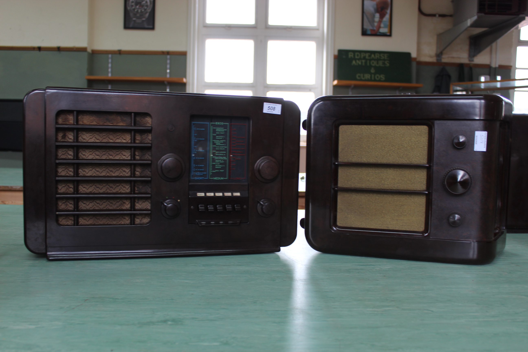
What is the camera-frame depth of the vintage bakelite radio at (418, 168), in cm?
59.3
